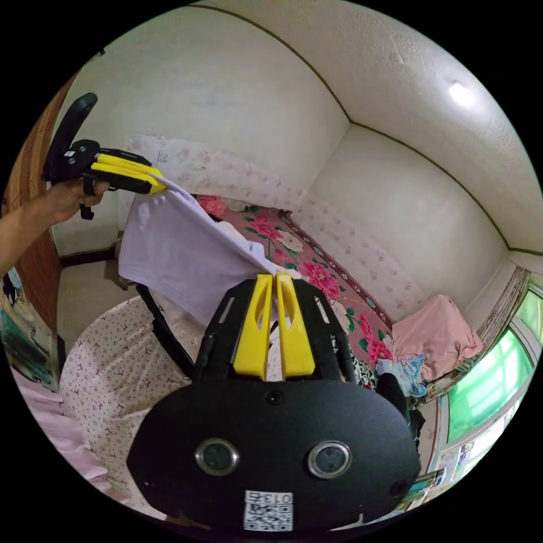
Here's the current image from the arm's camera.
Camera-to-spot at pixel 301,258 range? 1.94 m.
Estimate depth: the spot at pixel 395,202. 1.77 m.
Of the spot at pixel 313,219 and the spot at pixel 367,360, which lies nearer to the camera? The spot at pixel 367,360.
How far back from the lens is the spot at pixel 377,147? 1.72 m.
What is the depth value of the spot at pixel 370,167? 1.88 m.
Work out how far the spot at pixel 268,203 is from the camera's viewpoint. 2.42 m.
